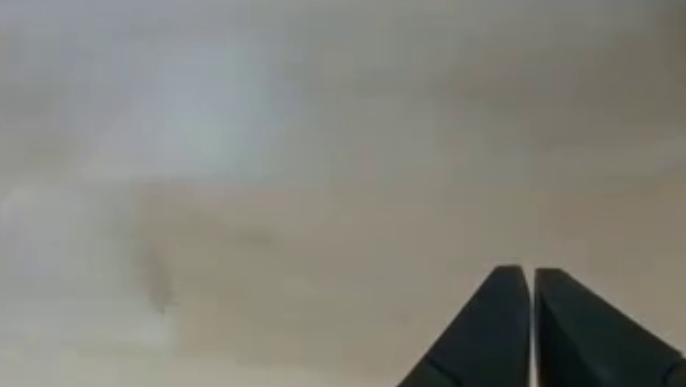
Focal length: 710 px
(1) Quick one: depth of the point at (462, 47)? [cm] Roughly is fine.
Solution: 13
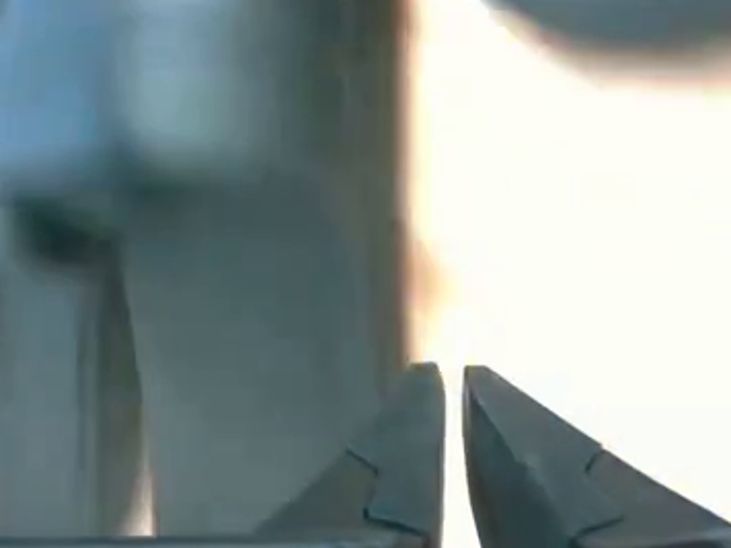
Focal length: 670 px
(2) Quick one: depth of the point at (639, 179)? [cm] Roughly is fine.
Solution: 13
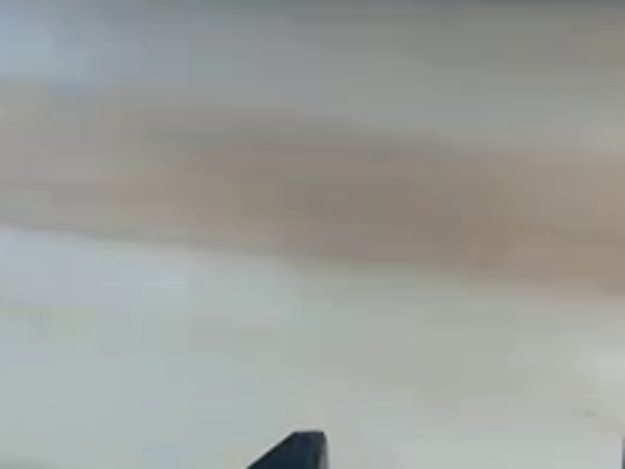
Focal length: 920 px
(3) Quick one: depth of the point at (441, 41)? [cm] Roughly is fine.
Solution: 19
